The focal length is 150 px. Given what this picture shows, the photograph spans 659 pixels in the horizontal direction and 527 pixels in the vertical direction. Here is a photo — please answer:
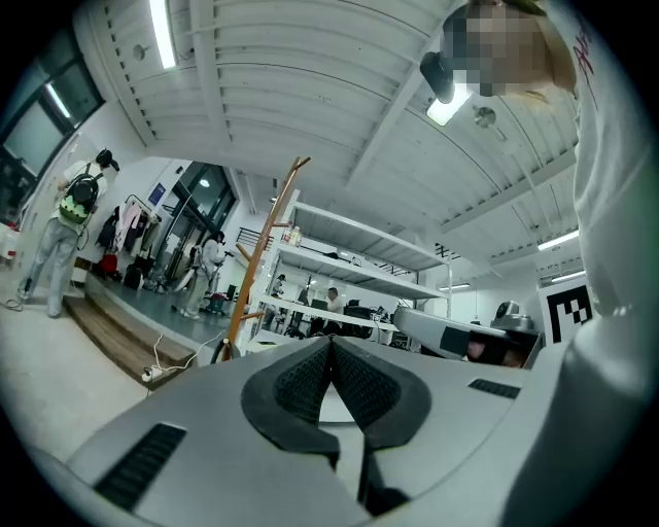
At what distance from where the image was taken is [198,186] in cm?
369.2

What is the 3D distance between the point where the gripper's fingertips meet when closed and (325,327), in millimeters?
2790

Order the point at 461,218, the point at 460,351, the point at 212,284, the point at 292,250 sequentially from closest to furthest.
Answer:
the point at 460,351 < the point at 292,250 < the point at 461,218 < the point at 212,284

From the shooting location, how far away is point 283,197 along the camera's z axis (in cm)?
63.4

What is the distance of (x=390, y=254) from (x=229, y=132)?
9.079 ft

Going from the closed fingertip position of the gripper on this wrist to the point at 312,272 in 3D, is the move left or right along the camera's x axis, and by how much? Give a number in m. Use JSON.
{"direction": "left", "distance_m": 0.202}

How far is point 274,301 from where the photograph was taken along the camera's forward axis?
1055mm

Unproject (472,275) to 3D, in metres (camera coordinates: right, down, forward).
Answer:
(4.831, 0.437, 4.170)

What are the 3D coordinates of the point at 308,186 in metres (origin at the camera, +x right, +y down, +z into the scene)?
(-0.313, -1.134, 2.179)

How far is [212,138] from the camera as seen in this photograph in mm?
1567

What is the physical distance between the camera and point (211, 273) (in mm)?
2181

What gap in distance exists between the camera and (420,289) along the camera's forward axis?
4.677 ft

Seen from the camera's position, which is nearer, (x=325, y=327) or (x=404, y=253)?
(x=404, y=253)

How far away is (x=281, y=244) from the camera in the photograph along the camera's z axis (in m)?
1.17

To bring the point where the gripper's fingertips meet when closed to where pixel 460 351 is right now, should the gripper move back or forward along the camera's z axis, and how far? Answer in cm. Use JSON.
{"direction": "back", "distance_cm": 1.9}

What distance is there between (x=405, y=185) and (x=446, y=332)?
2449 millimetres

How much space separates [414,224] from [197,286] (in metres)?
3.79

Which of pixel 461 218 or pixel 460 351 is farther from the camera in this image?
pixel 461 218

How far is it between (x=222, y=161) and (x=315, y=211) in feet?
6.15

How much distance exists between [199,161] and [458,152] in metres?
3.60

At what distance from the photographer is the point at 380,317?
1.28m

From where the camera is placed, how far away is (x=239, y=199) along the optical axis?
246.19 inches

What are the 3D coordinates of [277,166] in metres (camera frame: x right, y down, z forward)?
(-0.724, -1.348, 1.912)

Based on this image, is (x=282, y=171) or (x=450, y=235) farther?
(x=450, y=235)

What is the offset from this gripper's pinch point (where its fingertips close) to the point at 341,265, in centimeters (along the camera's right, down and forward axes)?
(9.0, -3.2, 114.9)

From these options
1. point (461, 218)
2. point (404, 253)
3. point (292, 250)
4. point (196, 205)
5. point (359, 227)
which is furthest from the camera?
point (196, 205)

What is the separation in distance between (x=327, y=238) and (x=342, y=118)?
1369 mm
